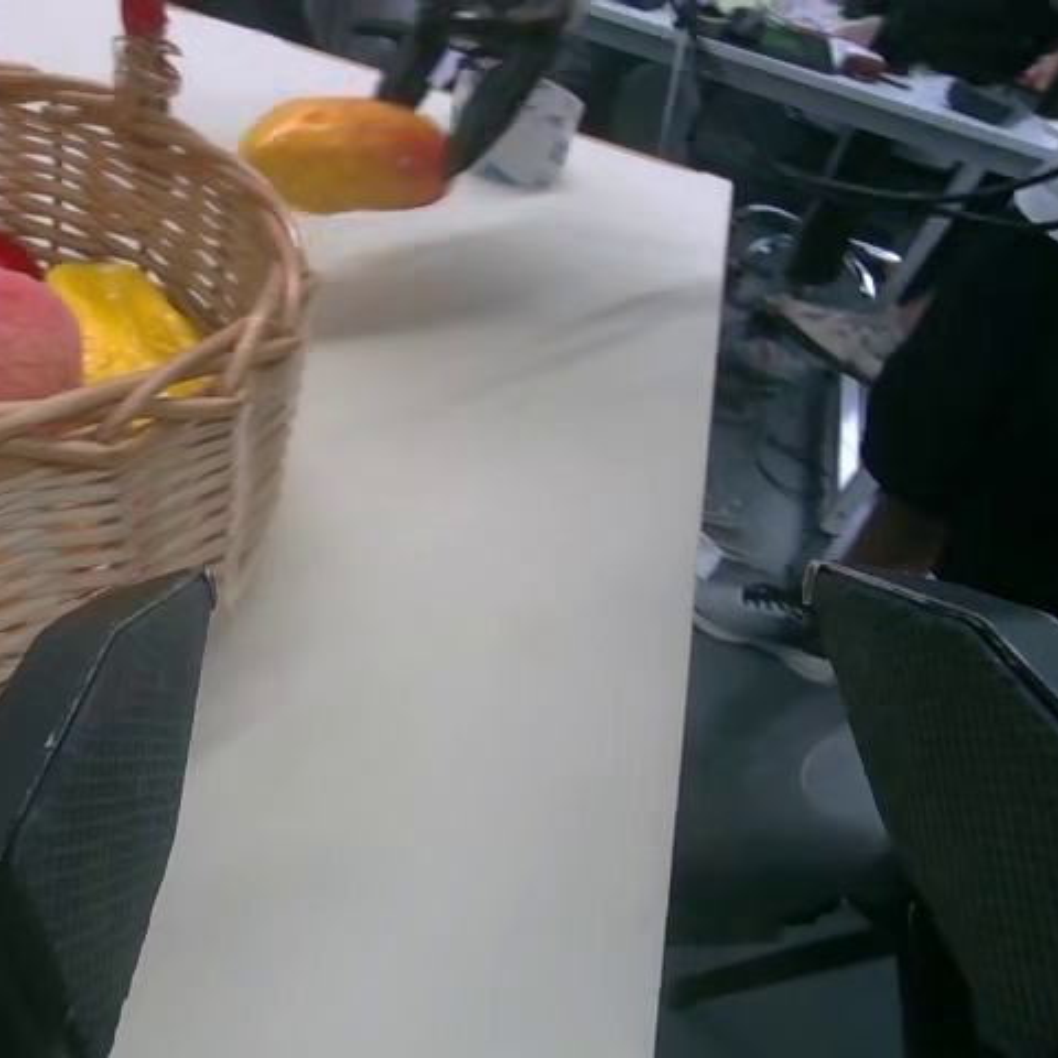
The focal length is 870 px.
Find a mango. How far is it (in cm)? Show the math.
Position in the image: (338, 155)
Endpoints: (343, 98), (343, 210)
Span in the image = 210 - 98 = 112 px
True span ≈ 4.5 cm
Distance from the camera = focal length · true span / span in the image = 870 · 4.5 / 112 = 35.0 cm
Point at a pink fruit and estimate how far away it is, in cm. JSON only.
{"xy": [5, 331], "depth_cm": 22.0}
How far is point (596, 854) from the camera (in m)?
0.232
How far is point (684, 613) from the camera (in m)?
0.305
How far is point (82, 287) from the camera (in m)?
0.286
